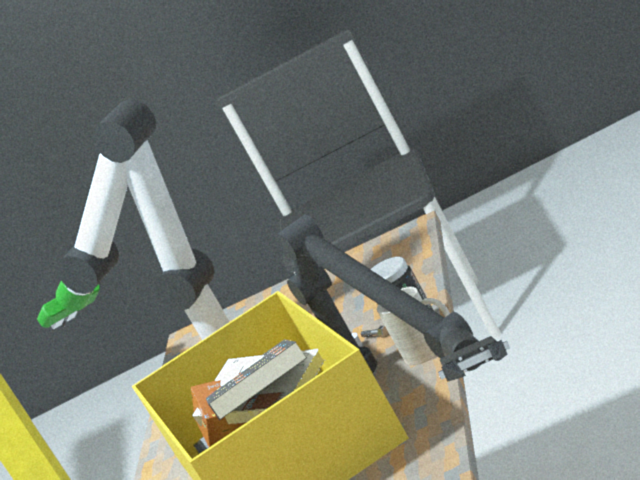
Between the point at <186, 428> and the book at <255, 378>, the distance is 1.2 feet.
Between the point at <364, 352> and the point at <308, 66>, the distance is 5.8 feet.
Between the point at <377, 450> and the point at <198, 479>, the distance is 0.9 feet.
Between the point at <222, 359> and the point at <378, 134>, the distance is 8.1 feet.
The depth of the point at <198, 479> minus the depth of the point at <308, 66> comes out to -6.2 feet.
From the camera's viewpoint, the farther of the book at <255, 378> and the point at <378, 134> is the point at <378, 134>.
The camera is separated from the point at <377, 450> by 7.6 feet.
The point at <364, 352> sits 8.5 feet from the camera.
